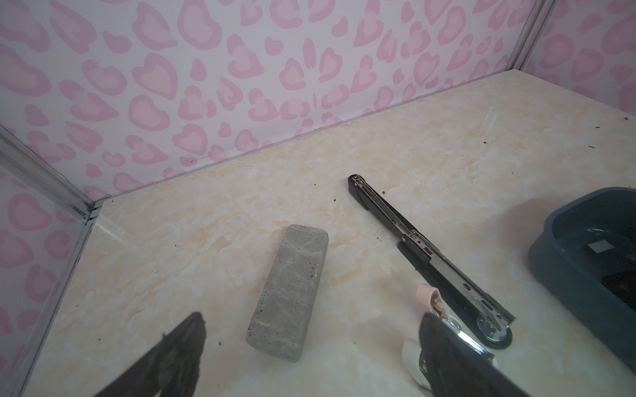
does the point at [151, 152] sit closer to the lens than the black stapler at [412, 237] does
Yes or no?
No.

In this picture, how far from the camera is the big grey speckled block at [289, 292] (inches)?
11.3 inches.

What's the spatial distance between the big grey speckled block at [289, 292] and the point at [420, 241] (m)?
0.192 metres.

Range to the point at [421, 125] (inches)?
20.5 inches.

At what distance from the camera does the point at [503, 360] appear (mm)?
243 millimetres.

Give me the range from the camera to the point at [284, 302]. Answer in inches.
11.0 inches.

